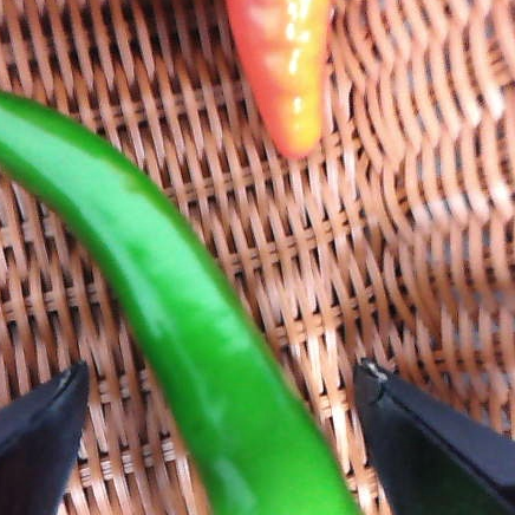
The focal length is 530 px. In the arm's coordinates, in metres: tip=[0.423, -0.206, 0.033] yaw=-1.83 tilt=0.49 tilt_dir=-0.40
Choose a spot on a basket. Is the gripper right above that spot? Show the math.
Basket: at (450, 222)
Where the gripper would land: (222, 378)
Gap right in the picture ≈ 0.059 m
Gap up in the picture ≈ 0.039 m
Picture right, in the arm's axes = (cos(yaw), sin(yaw)) = (cos(-1.83), sin(-1.83)) = (-0.256, -0.967)
Picture up, in the arm's axes = (-sin(yaw), cos(yaw)) = (0.967, -0.256)
Move = gap right × picture right + gap up × picture up = 0.059 × (-0.256, -0.967) + 0.039 × (0.967, -0.256) = (0.023, -0.067) m
New position = tip + move = (0.423, -0.206) + (0.023, -0.067) = (0.446, -0.273) m
Length of the move = √(0.023² + (-0.067)²) = 0.071 m
Lined up (within 0.02 m)? 0.071 ≥ 0.02, so no
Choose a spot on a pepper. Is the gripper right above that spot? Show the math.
Pepper: at (180, 328)
Where the gripper would land: (222, 378)
Gap right in the picture ≈ -0.010 m
Gap up in the picture ≈ 0.012 m
Picture right, in the arm's axes = (cos(yaw), sin(yaw)) = (cos(-1.83), sin(-1.83)) = (-0.256, -0.967)
Picture up, in the arm's axes = (-sin(yaw), cos(yaw)) = (0.967, -0.256)
Move = gap right × picture right + gap up × picture up = -0.010 × (-0.256, -0.967) + 0.012 × (0.967, -0.256) = (0.014, 0.007) m
New position = tip + move = (0.423, -0.206) + (0.014, 0.007) = (0.437, -0.199) m
Length of the move = √(0.014² + 0.007²) = 0.016 m
Lined up (within 0.02 m)? 0.016 < 0.02, so yes
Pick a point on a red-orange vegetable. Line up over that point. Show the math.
Red-orange vegetable: at (284, 57)
Where the gripper would land: (222, 378)
Gap right in the picture ≈ 0.014 m
Gap up in the picture ≈ 0.076 m
Picture right, in the arm's axes = (cos(yaw), sin(yaw)) = (cos(-1.83), sin(-1.83)) = (-0.256, -0.967)
Picture up, in the arm's axes = (-sin(yaw), cos(yaw)) = (0.967, -0.256)
Move = gap right × picture right + gap up × picture up = 0.014 × (-0.256, -0.967) + 0.076 × (0.967, -0.256) = (0.070, -0.033) m
New position = tip + move = (0.423, -0.206) + (0.070, -0.033) = (0.493, -0.239) m
Length of the move = √(0.070² + (-0.033)²) = 0.077 m
Lined up before moving (within 0.02 m)? 0.077 ≥ 0.02, so no
